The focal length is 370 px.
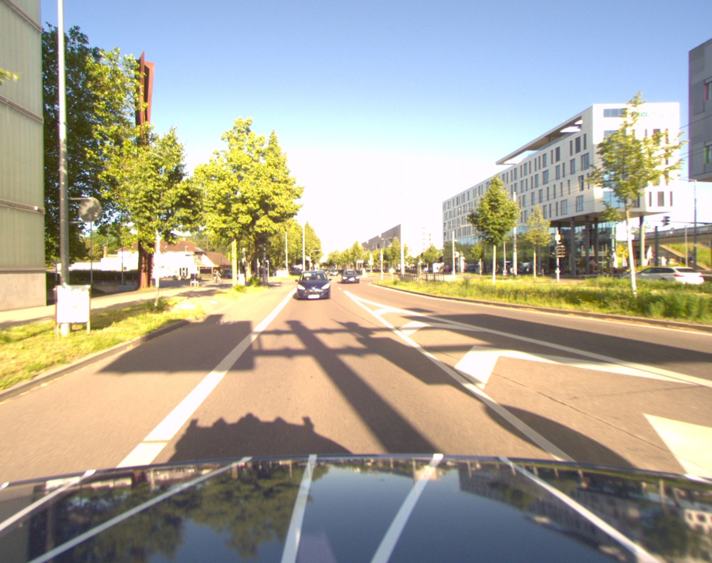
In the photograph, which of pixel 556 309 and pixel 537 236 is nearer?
pixel 556 309

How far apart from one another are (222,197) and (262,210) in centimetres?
251

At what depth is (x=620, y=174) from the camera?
1406cm

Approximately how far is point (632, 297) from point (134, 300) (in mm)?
20982

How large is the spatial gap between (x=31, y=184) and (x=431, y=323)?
15.4 meters

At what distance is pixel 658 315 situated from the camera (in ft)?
31.2

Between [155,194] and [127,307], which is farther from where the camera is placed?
[127,307]

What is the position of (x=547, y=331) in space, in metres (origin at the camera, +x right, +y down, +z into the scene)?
(4.38, 1.17, 9.36)

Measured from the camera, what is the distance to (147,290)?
84.8 feet

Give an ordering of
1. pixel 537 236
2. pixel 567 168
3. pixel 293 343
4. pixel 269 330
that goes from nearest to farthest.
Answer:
pixel 293 343
pixel 269 330
pixel 537 236
pixel 567 168

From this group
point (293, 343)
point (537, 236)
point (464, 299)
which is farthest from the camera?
point (537, 236)

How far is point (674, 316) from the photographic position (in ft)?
31.7

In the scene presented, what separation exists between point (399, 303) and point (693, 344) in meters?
10.1

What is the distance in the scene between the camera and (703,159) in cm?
4948

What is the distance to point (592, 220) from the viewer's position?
79.3 metres

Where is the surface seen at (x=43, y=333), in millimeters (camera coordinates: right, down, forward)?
(-7927, 1316, 8524)

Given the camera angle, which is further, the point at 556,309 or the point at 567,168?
the point at 567,168

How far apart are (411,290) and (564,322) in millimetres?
13236

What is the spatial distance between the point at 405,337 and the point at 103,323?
887 cm

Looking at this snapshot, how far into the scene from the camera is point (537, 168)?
270 feet

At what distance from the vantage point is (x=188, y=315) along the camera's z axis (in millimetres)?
12790

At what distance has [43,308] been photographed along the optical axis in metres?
13.2

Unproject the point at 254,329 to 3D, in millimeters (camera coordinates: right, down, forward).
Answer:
(-2958, 1383, 10363)
